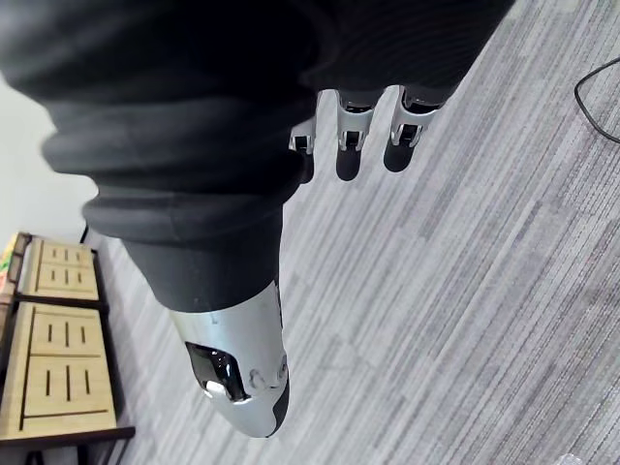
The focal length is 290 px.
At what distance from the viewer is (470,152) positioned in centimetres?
66.8

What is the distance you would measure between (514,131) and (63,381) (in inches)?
89.39

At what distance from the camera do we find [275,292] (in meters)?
0.09

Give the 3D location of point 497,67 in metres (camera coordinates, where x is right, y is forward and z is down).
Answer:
(0.449, 0.666, -0.403)

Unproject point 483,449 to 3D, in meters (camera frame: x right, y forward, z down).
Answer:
(0.320, 0.509, 0.362)

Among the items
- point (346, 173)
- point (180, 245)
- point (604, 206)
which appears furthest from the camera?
point (604, 206)

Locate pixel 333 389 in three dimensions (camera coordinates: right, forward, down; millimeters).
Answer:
(81, 738, 370)

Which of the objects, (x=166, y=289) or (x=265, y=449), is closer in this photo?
(x=166, y=289)

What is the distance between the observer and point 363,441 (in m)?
0.65

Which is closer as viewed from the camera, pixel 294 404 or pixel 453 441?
pixel 453 441

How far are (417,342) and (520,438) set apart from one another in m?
0.22

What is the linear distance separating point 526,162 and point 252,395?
2.338ft

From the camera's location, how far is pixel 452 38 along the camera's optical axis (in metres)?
0.07

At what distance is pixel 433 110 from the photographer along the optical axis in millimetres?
128

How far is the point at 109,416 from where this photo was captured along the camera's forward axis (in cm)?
154.6

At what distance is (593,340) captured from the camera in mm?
454

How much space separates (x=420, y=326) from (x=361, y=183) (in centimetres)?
43.7

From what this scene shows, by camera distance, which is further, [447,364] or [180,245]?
[447,364]

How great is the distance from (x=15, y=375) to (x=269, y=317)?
7.108ft

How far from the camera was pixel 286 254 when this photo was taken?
39.97 inches

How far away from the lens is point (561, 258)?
0.51 metres

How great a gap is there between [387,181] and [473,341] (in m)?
0.44

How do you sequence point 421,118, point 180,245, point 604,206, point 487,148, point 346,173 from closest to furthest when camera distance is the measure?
1. point 180,245
2. point 421,118
3. point 346,173
4. point 604,206
5. point 487,148
